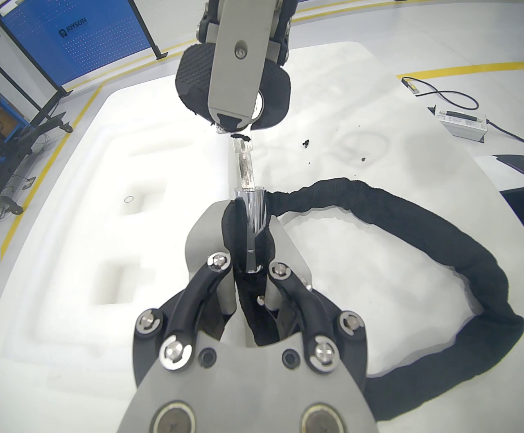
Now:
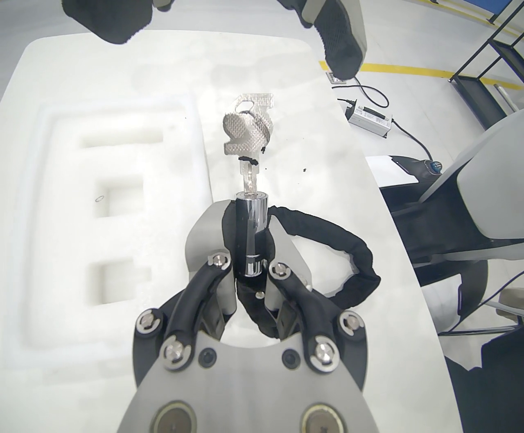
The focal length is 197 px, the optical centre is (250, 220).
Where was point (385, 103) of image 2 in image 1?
[473, 105]
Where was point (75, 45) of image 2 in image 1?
[142, 91]
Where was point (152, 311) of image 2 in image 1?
on the gripper
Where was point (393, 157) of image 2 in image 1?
[498, 156]
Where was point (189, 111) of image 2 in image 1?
hidden
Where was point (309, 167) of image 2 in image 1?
[370, 157]
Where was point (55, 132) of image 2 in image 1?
[109, 150]
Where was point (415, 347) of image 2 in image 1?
out of view
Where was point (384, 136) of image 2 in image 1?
[480, 141]
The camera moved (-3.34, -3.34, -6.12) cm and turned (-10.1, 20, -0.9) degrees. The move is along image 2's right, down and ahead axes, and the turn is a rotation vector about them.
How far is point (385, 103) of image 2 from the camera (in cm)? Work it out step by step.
In image 1: (473, 105)
Lens distortion: too large to triangulate
Depth by eye ≈ 132.8 cm
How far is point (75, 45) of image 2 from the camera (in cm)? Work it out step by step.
In image 1: (142, 91)
Lens distortion: too large to triangulate
Depth by eye ≈ 32.7 cm
